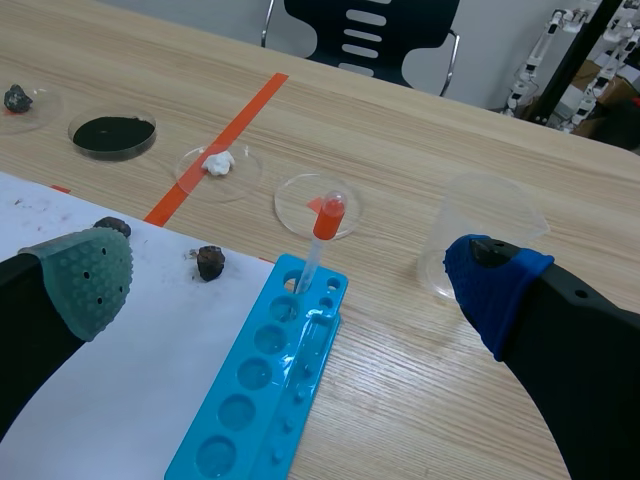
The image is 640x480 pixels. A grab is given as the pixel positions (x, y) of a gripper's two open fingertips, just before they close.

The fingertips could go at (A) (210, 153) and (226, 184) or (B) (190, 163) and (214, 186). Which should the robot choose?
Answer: A

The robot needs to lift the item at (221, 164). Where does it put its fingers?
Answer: [[206, 155], [236, 180]]

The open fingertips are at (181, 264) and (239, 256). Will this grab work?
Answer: Yes

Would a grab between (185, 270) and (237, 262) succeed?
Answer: Yes

